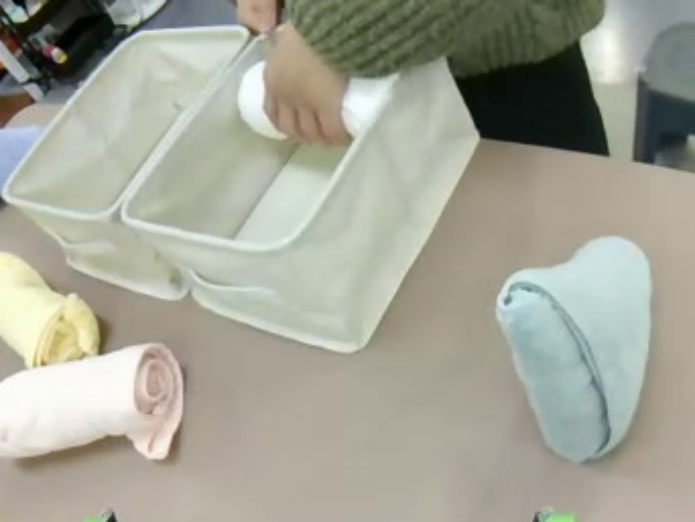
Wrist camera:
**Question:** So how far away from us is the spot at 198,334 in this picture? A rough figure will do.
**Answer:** about 72 cm

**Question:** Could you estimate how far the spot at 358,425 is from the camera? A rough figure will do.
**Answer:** about 60 cm

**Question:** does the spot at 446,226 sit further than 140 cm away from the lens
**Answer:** no

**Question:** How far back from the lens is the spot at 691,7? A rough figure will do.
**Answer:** about 205 cm

